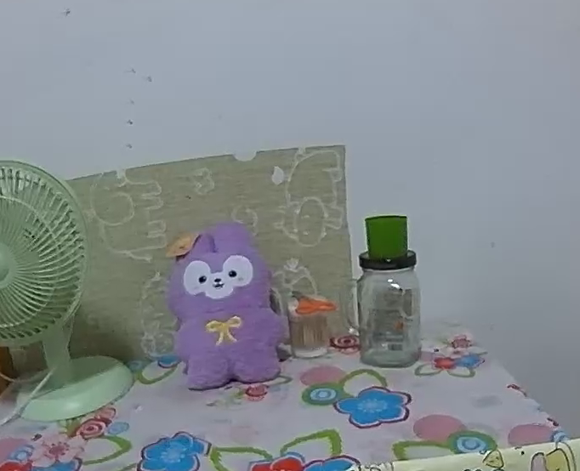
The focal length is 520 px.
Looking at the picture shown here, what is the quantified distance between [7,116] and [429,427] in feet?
2.395

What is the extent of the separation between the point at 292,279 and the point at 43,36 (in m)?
0.543

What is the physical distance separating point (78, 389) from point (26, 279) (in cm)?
18.0

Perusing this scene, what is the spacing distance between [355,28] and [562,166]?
1.263 ft

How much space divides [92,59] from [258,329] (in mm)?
467

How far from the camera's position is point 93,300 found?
76.1 centimetres

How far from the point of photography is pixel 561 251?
0.779 meters

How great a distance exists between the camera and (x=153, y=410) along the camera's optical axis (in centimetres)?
59.2

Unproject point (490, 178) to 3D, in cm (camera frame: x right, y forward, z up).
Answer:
(30.1, 76.0, 9.6)

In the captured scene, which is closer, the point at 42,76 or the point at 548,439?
the point at 548,439

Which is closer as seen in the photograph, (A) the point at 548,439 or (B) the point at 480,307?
(A) the point at 548,439

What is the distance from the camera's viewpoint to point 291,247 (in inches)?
30.15

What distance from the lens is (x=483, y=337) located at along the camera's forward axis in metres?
0.795

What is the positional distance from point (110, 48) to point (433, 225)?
1.800ft

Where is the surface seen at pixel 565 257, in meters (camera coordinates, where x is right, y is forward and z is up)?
(0.449, 0.781, -0.019)

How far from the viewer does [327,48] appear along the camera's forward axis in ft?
2.381

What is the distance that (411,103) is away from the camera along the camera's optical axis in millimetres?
741

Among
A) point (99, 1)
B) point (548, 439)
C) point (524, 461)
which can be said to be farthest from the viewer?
point (99, 1)

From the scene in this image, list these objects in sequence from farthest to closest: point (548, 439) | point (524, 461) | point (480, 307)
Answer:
point (480, 307) → point (548, 439) → point (524, 461)

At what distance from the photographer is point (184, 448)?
19.48 inches

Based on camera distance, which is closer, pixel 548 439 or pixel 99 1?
pixel 548 439

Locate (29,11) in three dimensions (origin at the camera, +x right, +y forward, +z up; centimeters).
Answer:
(-40.0, 69.1, 36.8)

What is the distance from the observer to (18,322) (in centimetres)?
54.0
